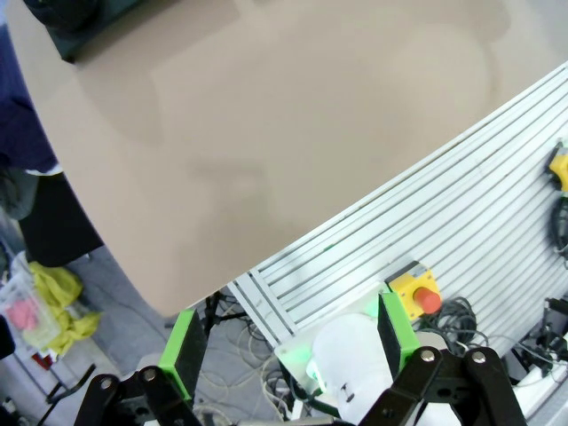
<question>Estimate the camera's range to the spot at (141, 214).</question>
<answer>It's about 0.377 metres away.</answer>
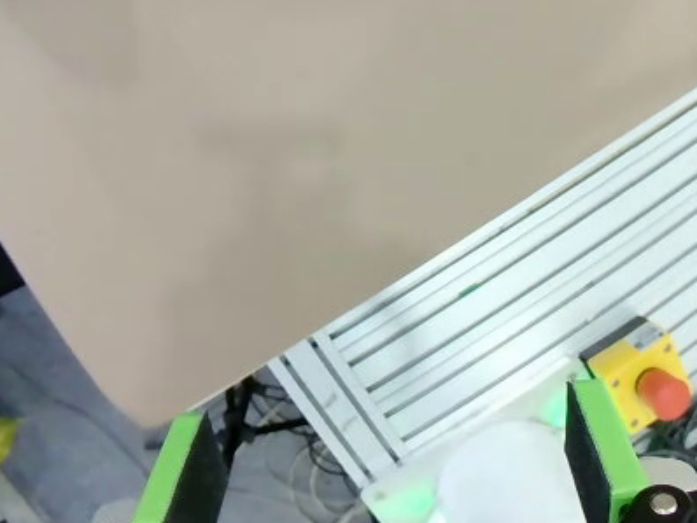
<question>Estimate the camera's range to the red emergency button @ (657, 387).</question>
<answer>It's about 0.484 metres away.</answer>
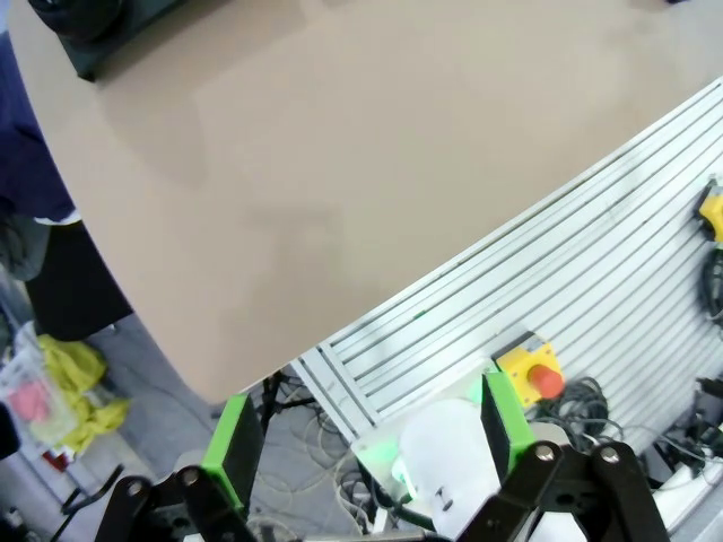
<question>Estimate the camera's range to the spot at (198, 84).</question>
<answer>It's about 0.349 metres away.</answer>
